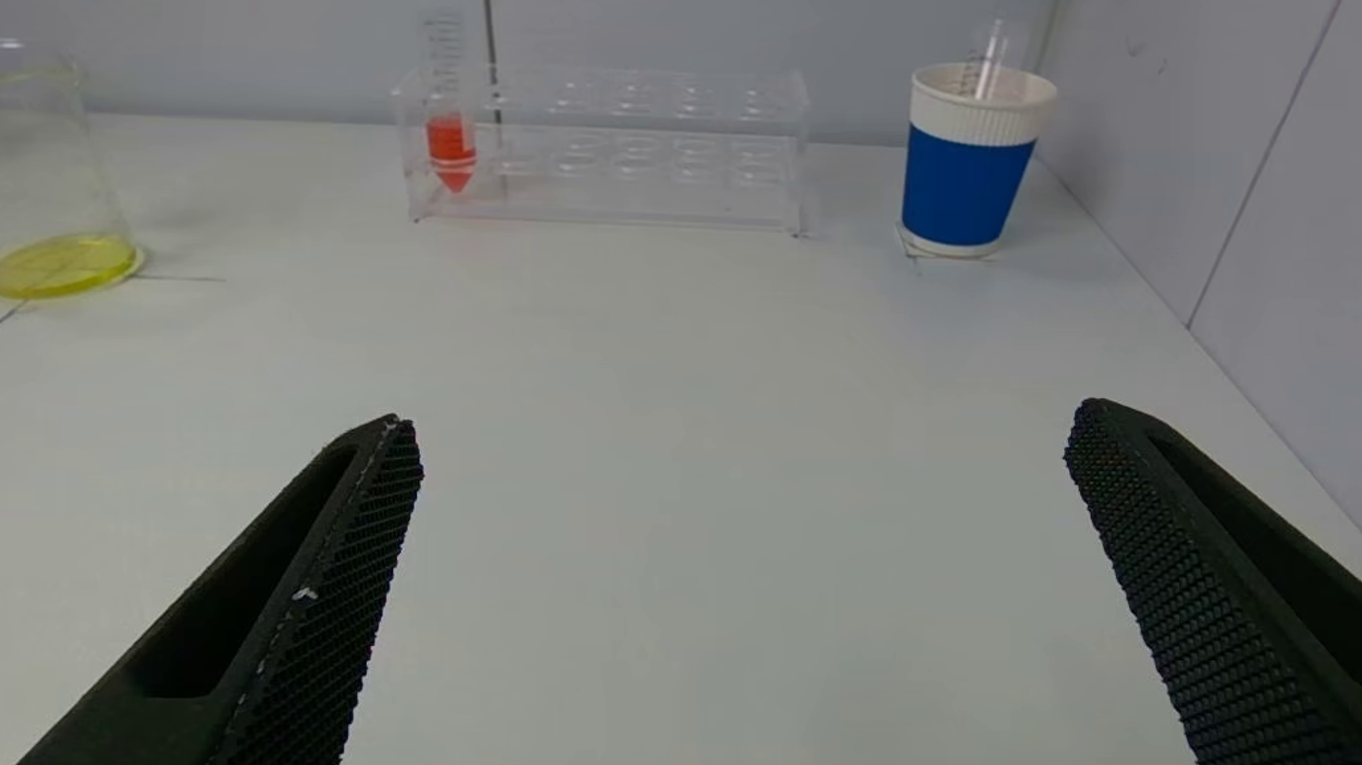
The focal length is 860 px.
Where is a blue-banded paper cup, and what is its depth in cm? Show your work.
Pixel: (973, 136)
Endpoints: (968, 255), (983, 100)
Span in the image = sqrt((983 - 968)**2 + (255 - 100)**2) = 156 px
Physical span ~ 8.8 cm
Depth = focal length * physical span / span in the image = 860 * 8.8 / 156 = 48.5 cm
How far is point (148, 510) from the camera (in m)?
0.313
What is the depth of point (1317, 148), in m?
0.360
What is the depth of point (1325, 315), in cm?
35.2
